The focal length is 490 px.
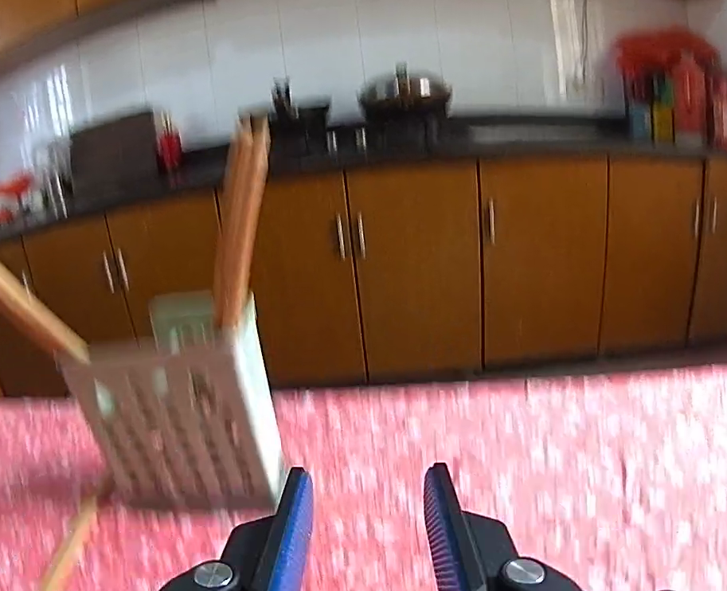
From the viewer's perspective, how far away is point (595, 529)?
281 millimetres

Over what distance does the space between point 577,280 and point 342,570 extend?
1.41 metres

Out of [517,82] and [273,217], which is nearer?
[273,217]

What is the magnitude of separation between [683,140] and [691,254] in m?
0.47

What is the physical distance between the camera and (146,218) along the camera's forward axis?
4.615 feet

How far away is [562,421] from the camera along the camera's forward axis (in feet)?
1.31

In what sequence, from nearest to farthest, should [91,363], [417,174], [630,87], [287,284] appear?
[91,363] < [417,174] < [287,284] < [630,87]

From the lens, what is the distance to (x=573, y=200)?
138.4 cm

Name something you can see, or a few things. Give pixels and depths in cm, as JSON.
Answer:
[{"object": "slotted utensil holder", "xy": [184, 433], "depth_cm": 29.7}, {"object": "red flowered cloth", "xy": [650, 477], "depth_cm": 31.7}]

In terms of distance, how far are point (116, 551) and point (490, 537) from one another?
0.33 metres

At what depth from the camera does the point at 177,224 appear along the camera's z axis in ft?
4.65

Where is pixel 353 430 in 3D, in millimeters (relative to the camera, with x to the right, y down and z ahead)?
(-9, 118, 420)

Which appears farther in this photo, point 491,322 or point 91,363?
point 491,322

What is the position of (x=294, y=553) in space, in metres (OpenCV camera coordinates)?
(-0.013, 0.049, 0.084)

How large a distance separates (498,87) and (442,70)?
0.765ft

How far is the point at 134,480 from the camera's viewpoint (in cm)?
31.7

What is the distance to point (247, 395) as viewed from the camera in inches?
11.38

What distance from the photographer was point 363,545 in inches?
11.64
